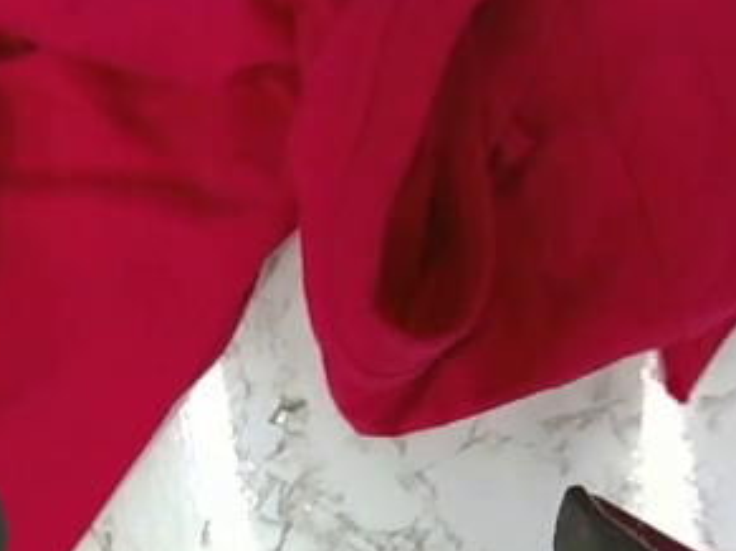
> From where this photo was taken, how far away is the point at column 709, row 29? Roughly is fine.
26 cm
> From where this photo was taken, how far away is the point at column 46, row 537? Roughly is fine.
31 cm
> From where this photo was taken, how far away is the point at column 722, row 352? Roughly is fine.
28 cm
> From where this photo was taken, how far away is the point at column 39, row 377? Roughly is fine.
31 cm
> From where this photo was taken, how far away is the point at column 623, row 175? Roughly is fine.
26 cm
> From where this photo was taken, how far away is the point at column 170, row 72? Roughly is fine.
27 cm
